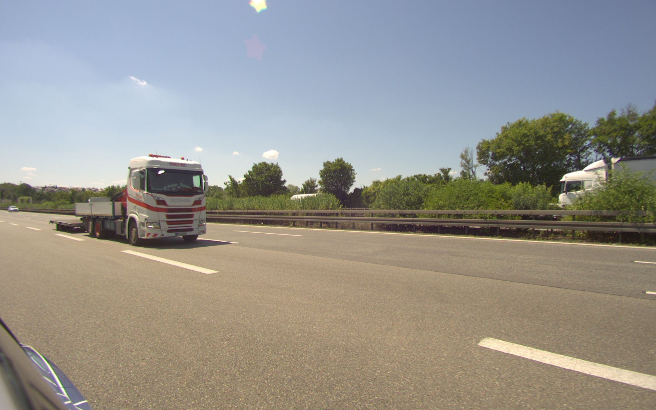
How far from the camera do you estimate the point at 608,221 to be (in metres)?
12.2

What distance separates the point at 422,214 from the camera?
17.4 meters

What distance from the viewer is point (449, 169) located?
41474 mm

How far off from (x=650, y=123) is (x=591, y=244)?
2460 cm

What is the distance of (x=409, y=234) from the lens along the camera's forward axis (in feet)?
55.8

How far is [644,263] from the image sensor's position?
800 centimetres

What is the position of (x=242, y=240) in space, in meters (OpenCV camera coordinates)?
(-3.64, 1.61, 15.45)

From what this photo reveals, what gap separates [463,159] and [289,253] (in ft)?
112

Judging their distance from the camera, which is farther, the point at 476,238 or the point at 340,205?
the point at 340,205

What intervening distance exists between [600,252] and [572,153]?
28480mm

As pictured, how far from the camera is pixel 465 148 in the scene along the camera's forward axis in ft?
130

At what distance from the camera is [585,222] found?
12410 mm

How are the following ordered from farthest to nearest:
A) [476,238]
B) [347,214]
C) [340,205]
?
[340,205], [347,214], [476,238]

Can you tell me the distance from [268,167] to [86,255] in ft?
174

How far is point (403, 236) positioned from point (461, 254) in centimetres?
585

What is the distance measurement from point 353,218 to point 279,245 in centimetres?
1143

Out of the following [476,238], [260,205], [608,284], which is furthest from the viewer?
[260,205]

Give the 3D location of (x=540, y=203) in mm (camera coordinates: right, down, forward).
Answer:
(9227, -2, 14498)

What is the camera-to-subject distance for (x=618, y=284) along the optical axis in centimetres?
595

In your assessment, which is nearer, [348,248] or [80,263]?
[80,263]

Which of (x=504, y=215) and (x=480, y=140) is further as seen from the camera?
(x=480, y=140)

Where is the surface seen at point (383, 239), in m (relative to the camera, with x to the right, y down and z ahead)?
(2.61, 1.49, 14.72)

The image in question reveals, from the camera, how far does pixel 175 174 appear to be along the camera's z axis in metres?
15.6
